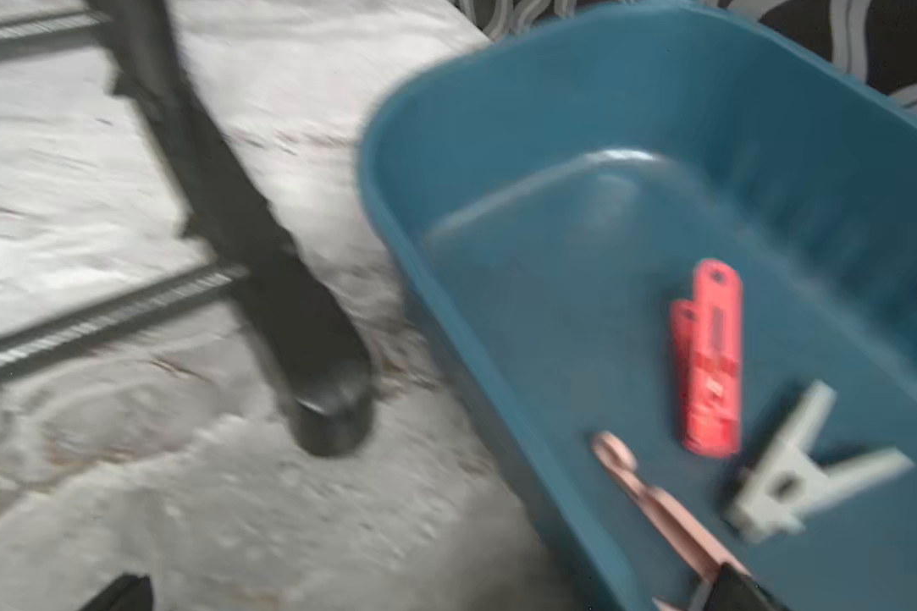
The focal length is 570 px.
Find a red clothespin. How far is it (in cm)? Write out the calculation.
Location: (708, 320)
Endpoints: (705, 260), (705, 455)
Size in pixels = 455 - 260 = 195 px
Actual size: about 6.2 cm
Distance from the camera = focal length * actual size / size in pixels = 570 * 6.2 / 195 = 18.1 cm
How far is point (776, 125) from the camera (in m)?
0.218
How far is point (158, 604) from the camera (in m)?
0.147
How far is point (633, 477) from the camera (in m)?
0.178
